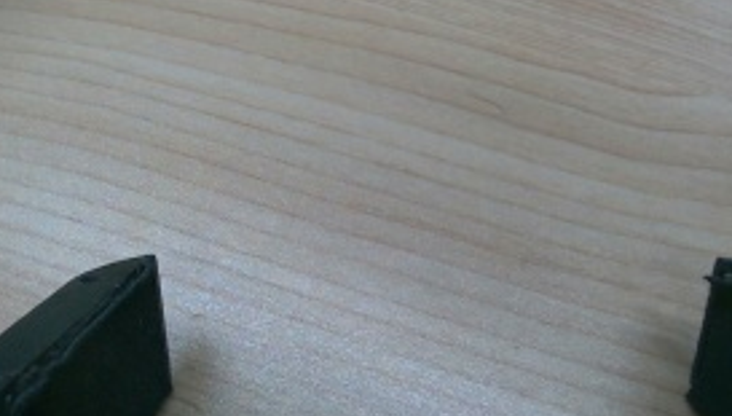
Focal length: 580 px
Tell me how far it is between the point at (349, 25) and the point at (355, 366). (Unit: mm) Return JSON. -> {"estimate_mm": 81}
How far does the camera sit from the point at (601, 46)? (Unit: mm) Return JSON. -> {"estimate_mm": 135}
Can you tell how far the point at (545, 363) is from the camera? (Unit: mm) Return JSON. -> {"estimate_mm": 98}
camera to the point at (349, 25) distance pls
(Unit: mm) Return JSON. -> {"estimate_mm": 140}
Need depth of the point at (639, 350) from the camera. (Unit: mm) Return JSON. -> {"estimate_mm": 99}
What distance separates the point at (355, 366) from the camera? (Unit: mm) Return JSON. -> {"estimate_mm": 99}
Camera-to-point at (124, 309) range? (Unit: mm) Return JSON. -> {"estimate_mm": 74}
Using depth, how far is the point at (639, 350) from the point at (601, 46)? (Unit: mm) Return JSON. -> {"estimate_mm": 72}
